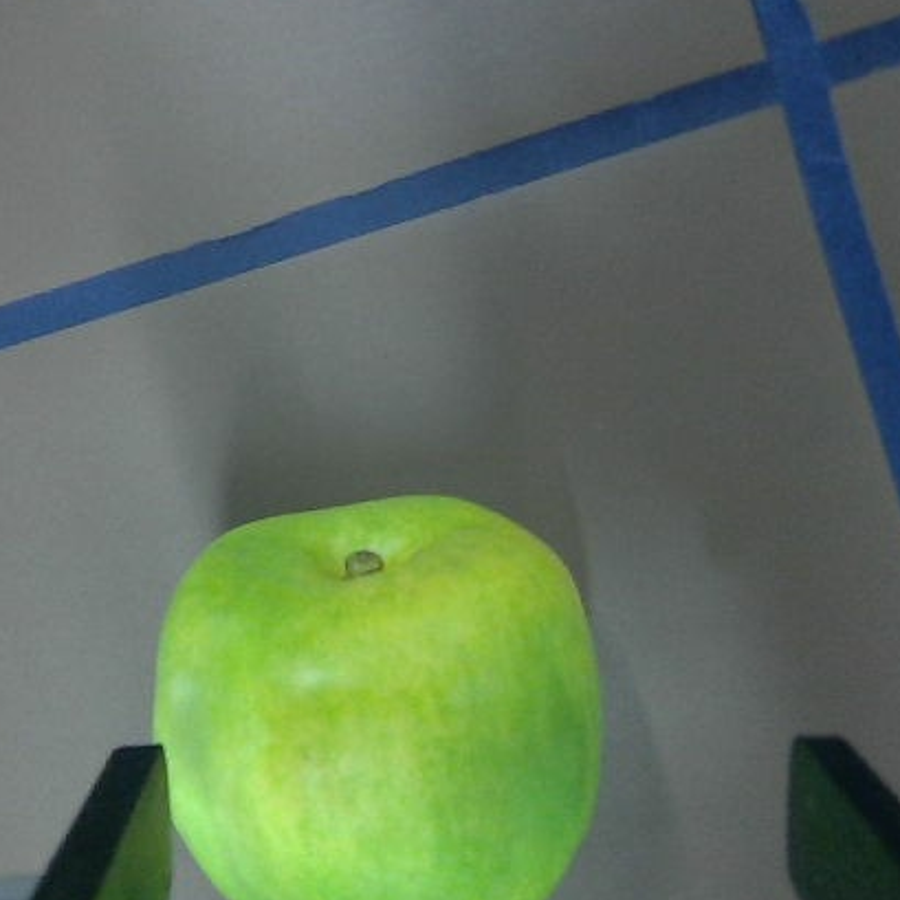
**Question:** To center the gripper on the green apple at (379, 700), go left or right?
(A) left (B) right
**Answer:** A

